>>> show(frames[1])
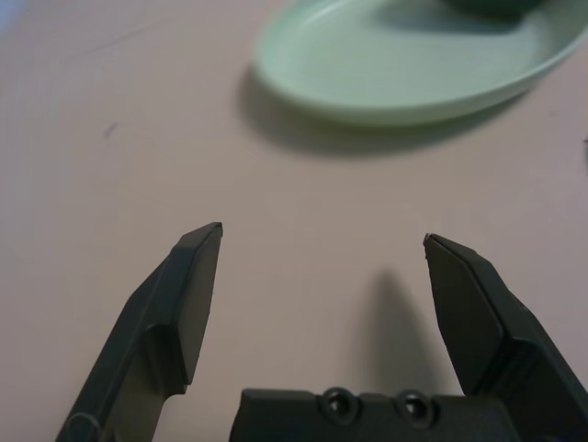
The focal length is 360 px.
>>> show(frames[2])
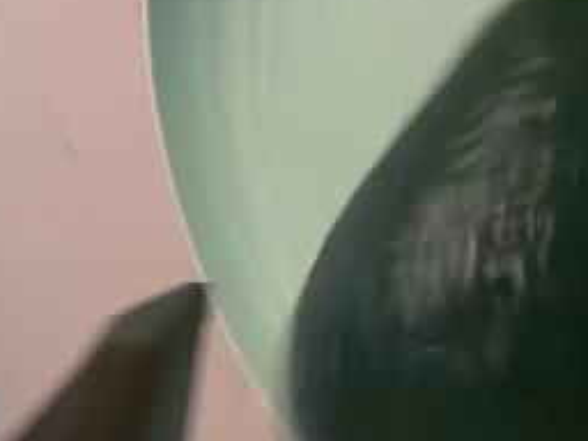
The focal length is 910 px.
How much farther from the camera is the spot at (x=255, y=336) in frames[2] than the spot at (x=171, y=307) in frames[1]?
16.4 cm.
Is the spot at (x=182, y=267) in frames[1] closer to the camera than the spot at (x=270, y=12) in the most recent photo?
Yep.
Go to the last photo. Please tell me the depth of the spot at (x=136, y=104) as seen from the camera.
About 28.2 cm.
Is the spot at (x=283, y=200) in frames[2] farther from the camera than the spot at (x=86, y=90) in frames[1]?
Nope.
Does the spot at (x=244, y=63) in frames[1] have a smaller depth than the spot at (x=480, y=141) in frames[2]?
Nope.
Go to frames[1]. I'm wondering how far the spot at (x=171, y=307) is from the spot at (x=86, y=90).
About 30.7 cm.
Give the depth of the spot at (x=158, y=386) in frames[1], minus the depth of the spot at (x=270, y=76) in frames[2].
-12.4 cm.
